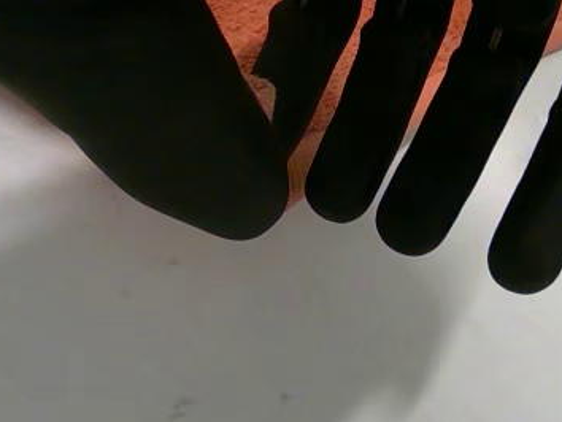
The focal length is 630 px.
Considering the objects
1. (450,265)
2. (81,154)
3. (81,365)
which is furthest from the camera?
(450,265)

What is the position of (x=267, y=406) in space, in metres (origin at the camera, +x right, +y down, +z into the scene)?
(-0.003, 0.042, 0.132)

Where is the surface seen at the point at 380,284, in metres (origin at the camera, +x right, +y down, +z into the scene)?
(0.028, 0.020, 0.171)

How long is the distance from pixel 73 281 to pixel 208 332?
0.030 meters

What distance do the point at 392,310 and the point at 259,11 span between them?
109 mm

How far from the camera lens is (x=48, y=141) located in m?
0.145

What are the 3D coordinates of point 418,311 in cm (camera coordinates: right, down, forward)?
(3.9, 2.8, 17.2)

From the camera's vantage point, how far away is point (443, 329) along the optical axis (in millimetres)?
173

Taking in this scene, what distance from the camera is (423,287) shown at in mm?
178

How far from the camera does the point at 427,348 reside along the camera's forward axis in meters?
0.166

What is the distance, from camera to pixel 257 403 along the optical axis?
13.1 cm

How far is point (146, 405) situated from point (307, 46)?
80mm

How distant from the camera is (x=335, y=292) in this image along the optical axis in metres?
0.161

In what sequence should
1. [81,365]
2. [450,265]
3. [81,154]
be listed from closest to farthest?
[81,365] → [81,154] → [450,265]

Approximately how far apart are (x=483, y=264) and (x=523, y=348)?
30 mm

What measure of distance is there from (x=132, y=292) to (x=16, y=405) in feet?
0.107

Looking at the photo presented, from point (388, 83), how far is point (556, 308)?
120mm

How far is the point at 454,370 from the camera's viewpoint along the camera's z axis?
16.6cm

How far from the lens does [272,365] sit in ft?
0.455

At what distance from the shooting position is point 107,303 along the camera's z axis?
0.129 meters

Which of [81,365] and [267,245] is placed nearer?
[81,365]

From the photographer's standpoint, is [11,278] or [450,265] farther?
[450,265]
